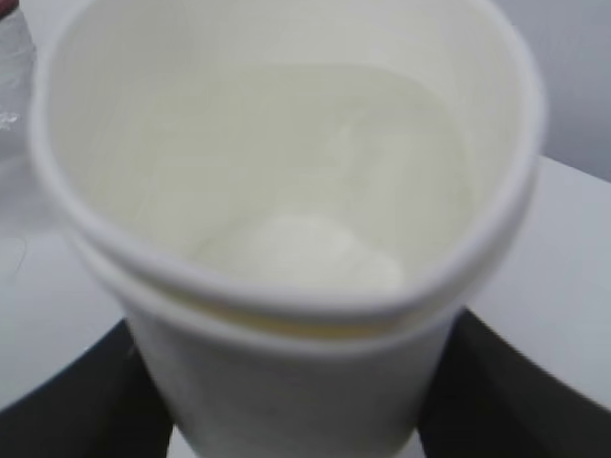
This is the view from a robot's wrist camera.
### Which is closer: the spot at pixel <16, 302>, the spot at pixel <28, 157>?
The spot at pixel <16, 302>

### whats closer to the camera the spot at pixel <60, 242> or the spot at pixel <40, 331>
The spot at pixel <40, 331>

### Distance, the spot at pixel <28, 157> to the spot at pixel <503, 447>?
27.7 centimetres

